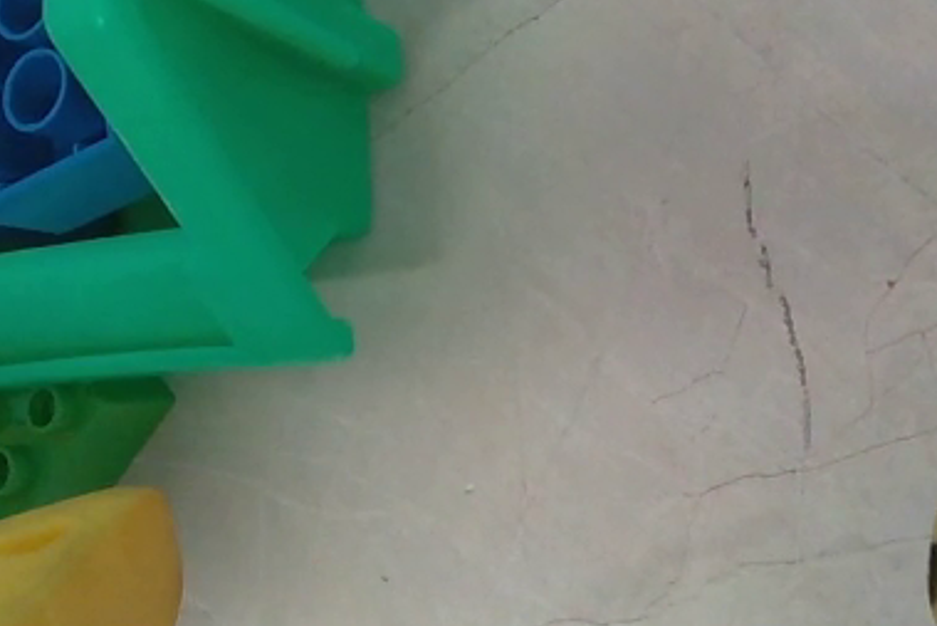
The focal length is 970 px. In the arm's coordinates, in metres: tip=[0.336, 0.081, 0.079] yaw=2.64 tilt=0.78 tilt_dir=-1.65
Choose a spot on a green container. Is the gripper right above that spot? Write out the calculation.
Green container: at (206, 13)
Spot straight below the gripper: (715, 484)
Error right in the image: about -0.056 m
Error up in the image: about 0.067 m
Image right, in the arm's axes = (cos(yaw), sin(yaw)) = (cos(2.64), sin(2.64)) = (-0.877, 0.481)
Image up, in the arm's axes = (-sin(yaw), cos(yaw)) = (-0.481, -0.877)
Move = error right * image right + error up * image up = -0.056 * (-0.877, 0.481) + 0.067 * (-0.481, -0.877) = (0.017, -0.086) m
New position = tip + move = (0.336, 0.081) + (0.017, -0.086) = (0.353, -0.005) m
Length of the move = sqrt(0.017^2 + (-0.086)^2) = 0.088 m
Lined up (within 0.02 m)? 0.088 >= 0.02, so no
